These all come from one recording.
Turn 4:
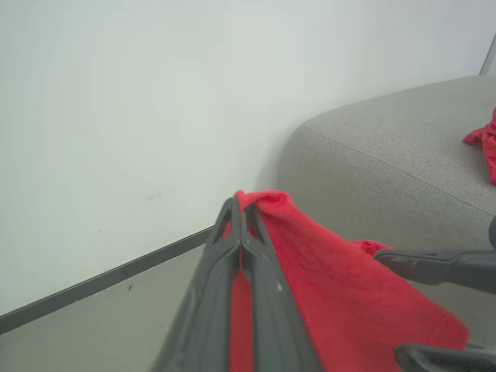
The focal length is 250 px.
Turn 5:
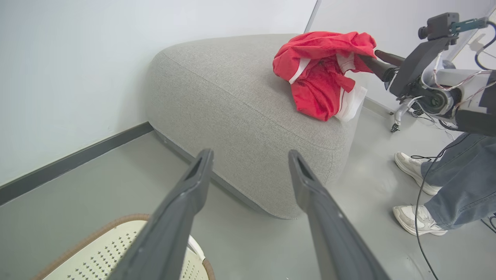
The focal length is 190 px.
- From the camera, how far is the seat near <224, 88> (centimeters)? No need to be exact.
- 42 cm
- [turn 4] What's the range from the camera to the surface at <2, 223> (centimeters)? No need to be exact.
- 41 cm
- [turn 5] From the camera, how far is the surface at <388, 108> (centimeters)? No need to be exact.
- 146 cm
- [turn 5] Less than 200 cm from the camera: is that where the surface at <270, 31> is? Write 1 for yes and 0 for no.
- 1
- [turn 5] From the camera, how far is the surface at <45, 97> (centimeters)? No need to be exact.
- 37 cm
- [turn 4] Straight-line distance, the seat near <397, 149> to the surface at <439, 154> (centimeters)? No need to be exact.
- 7 cm
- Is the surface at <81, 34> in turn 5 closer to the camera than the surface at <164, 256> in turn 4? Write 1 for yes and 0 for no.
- 1
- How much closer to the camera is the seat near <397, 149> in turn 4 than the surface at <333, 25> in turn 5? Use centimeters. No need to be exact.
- 73 cm
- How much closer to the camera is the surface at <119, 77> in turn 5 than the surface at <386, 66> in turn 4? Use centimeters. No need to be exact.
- 31 cm
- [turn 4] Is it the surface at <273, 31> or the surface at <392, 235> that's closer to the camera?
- the surface at <392, 235>
